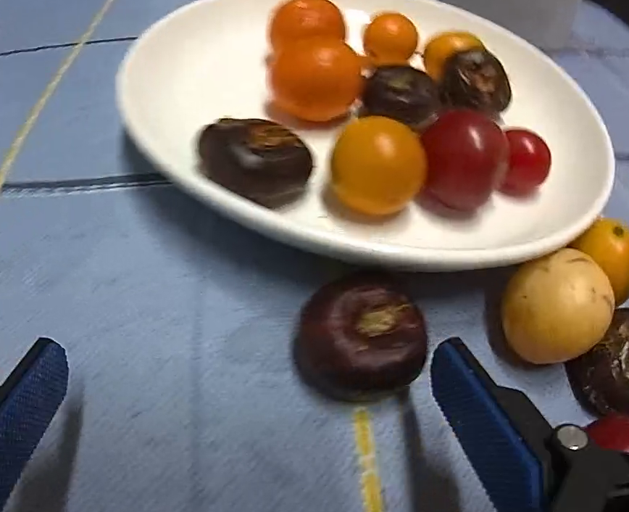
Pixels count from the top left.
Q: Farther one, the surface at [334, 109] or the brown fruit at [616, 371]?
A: Farther: the surface at [334, 109]
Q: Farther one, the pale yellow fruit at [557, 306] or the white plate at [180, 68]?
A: Farther: the white plate
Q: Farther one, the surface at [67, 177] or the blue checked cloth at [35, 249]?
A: Farther: the surface at [67, 177]
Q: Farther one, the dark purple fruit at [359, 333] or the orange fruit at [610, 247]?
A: Farther: the orange fruit
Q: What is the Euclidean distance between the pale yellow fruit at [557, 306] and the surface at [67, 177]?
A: Somewhere around 21cm.
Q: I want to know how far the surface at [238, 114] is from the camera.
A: It's 22cm away.
